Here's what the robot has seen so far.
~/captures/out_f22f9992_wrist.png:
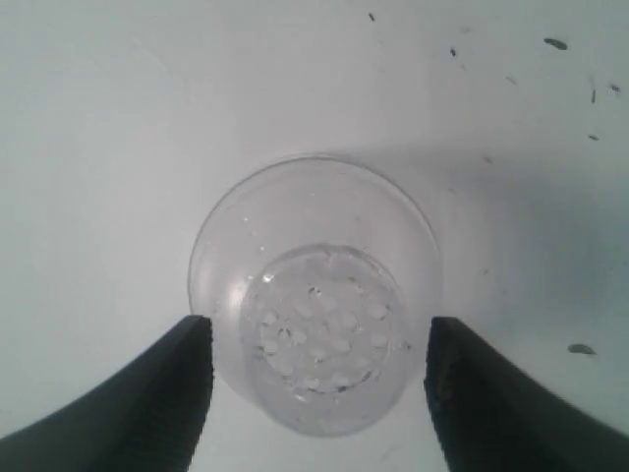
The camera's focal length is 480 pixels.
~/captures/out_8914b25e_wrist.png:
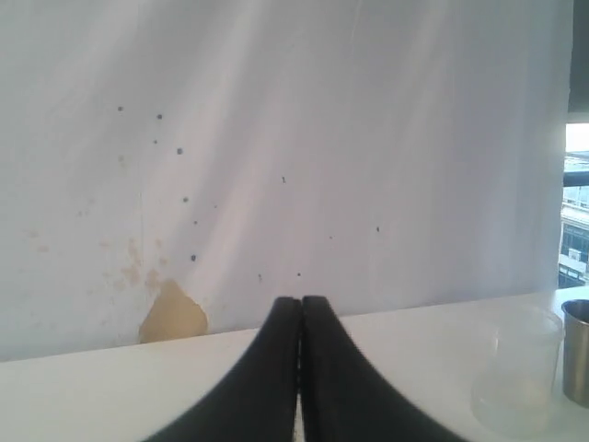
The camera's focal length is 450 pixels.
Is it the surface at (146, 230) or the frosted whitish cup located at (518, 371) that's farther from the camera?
the surface at (146, 230)
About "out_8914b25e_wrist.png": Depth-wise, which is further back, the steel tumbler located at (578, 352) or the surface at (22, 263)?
the surface at (22, 263)
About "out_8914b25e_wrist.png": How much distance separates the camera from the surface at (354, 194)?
0.835 m
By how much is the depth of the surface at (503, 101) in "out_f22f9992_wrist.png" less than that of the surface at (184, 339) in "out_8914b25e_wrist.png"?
0.619 m
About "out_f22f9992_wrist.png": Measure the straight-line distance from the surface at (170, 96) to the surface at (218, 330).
0.085 m
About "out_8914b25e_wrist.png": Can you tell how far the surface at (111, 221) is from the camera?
0.749 m
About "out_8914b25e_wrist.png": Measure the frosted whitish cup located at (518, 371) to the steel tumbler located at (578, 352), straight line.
0.123 m
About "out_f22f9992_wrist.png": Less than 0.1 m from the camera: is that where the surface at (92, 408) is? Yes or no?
yes
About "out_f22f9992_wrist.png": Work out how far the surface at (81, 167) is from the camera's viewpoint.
0.175 m
